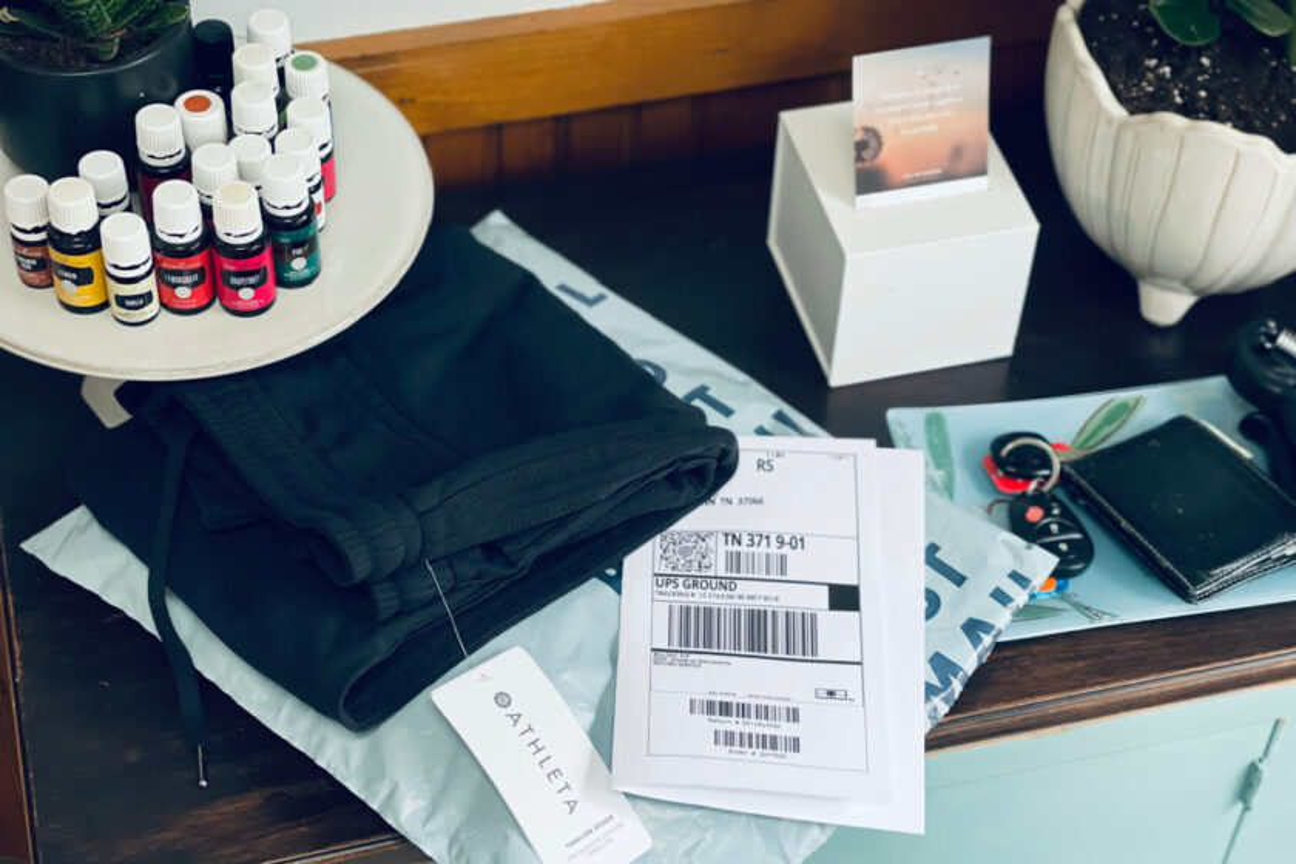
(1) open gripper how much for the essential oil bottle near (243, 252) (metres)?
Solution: 0.03 metres
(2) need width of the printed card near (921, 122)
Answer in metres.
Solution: 0.08 metres
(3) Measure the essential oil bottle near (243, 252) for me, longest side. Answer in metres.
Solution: 0.06 metres
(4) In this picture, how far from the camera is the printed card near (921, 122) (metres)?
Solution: 1.26 metres
